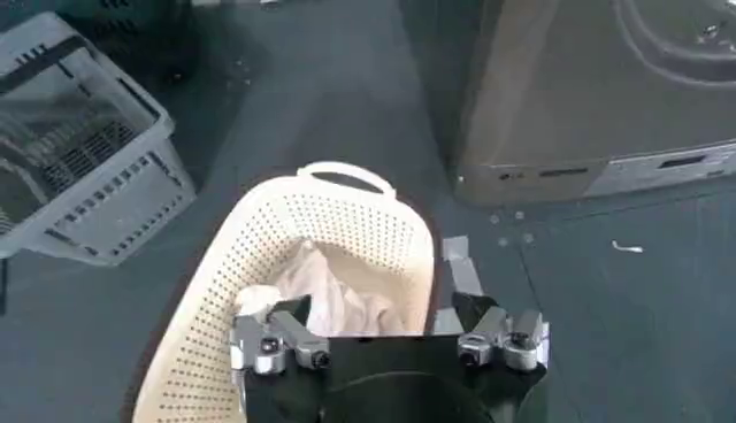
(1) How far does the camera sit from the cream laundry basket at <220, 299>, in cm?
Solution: Approximately 49.2 centimetres
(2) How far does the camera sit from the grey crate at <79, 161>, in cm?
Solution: Approximately 73.8 centimetres
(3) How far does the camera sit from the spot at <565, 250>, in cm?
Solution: Approximately 64.8 centimetres
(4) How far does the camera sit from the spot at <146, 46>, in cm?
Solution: Approximately 78.0 centimetres
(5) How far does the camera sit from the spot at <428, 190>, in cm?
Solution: Approximately 71.6 centimetres
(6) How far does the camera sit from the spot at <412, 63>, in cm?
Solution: Approximately 86.4 centimetres
